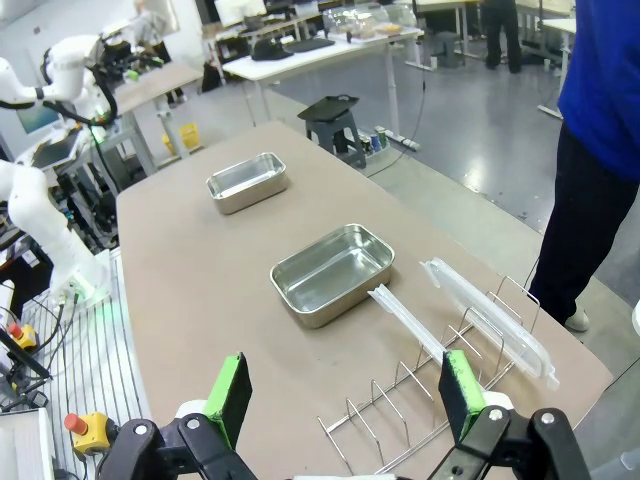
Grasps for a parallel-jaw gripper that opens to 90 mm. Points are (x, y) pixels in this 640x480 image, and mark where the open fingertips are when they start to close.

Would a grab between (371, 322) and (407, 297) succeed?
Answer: Yes

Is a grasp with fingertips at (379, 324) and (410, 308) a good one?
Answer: Yes

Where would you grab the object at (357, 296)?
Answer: [[369, 317], [406, 303]]

